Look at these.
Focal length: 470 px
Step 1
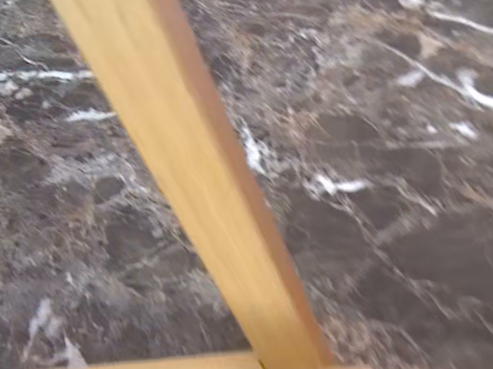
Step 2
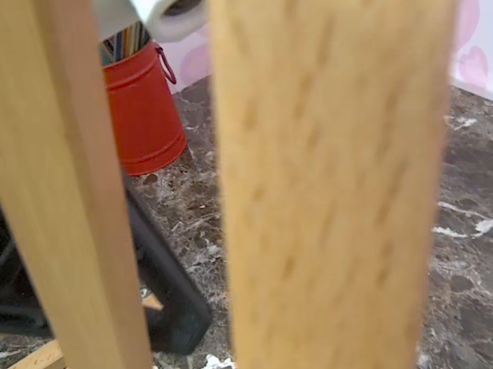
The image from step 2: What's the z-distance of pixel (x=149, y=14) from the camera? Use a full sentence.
Looking through the camera, pixel (x=149, y=14) is about 16.4 cm away.

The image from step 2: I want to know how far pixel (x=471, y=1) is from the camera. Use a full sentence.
Pixel (x=471, y=1) sits 51.3 cm from the camera.

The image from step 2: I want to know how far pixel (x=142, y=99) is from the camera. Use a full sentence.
The estimated depth of pixel (x=142, y=99) from the camera is 49.2 cm.

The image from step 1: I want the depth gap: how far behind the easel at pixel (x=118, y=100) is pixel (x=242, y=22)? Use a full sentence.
Behind the easel at pixel (x=118, y=100), at a greater camera distance, sits pixel (x=242, y=22), by 20.1 cm.

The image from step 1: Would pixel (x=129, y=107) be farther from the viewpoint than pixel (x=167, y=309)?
No.

